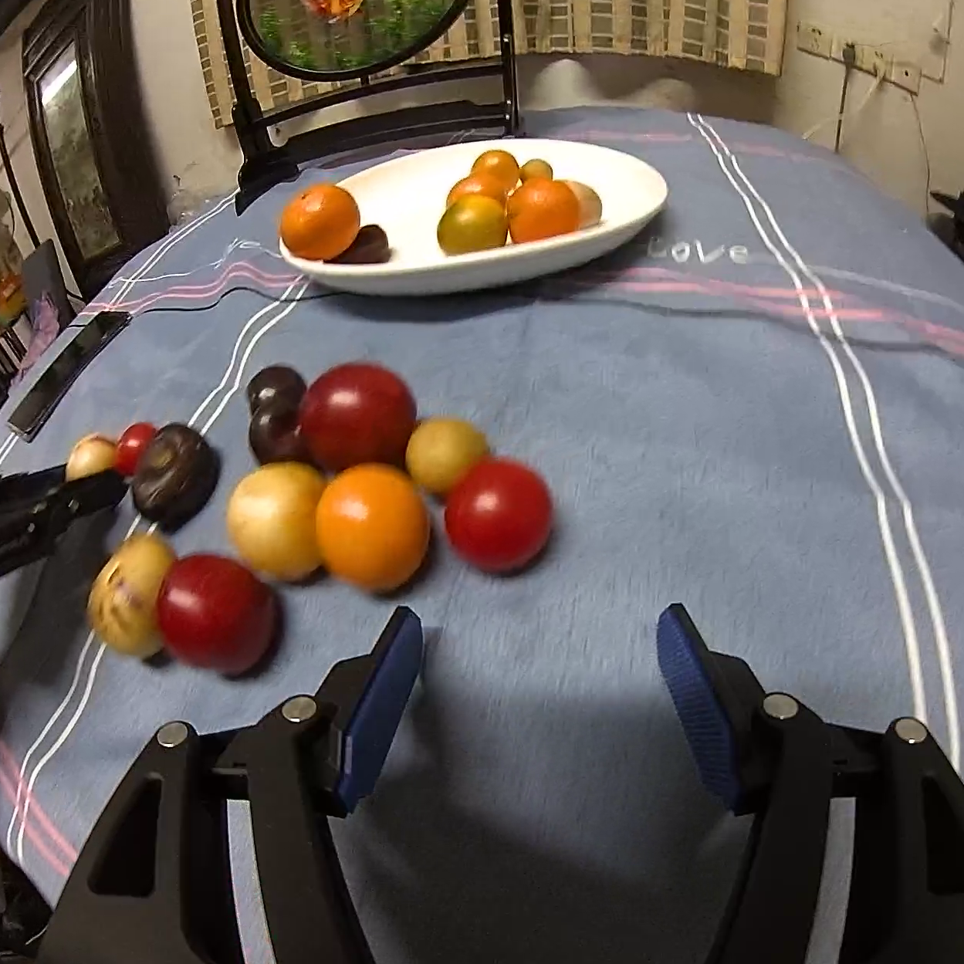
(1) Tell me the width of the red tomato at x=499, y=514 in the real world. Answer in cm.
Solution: 2.9
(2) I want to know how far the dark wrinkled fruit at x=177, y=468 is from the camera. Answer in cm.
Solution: 15.2
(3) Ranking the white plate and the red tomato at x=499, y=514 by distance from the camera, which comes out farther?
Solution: white plate
